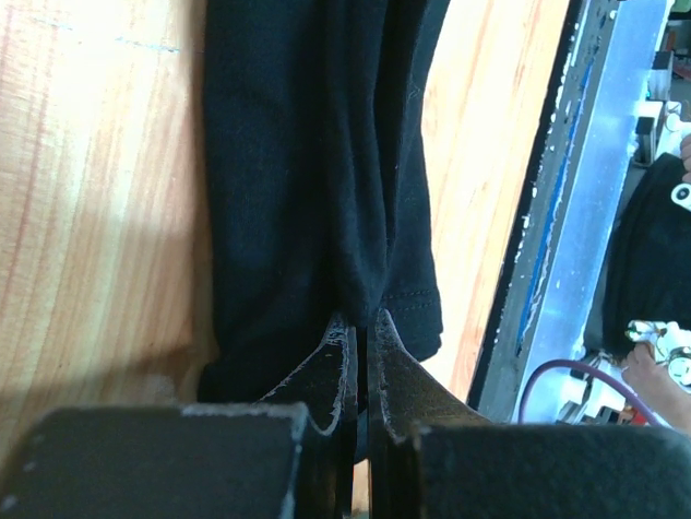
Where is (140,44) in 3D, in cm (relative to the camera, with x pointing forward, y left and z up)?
(9.6, 4.1, 4.3)

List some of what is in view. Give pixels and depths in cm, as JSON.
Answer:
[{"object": "black cloth", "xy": [317, 162], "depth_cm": 12.5}]

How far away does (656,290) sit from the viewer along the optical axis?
0.845 meters

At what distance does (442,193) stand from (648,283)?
2.689 ft

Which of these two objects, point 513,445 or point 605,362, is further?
point 605,362

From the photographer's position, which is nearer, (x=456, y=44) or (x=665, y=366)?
(x=456, y=44)

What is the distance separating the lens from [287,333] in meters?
0.127

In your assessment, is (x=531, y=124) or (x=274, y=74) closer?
(x=274, y=74)

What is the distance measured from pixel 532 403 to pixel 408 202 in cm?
49.2

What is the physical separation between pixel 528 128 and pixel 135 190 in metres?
0.278

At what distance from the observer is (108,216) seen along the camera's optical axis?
0.100 m

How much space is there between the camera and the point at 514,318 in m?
0.400

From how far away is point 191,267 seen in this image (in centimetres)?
12.0

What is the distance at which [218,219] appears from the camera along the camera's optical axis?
116 millimetres

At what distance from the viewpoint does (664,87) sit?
80.9cm

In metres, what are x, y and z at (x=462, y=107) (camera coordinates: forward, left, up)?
(0.223, -0.056, 0.072)

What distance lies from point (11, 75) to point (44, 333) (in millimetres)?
47

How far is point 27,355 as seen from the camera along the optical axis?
93 millimetres
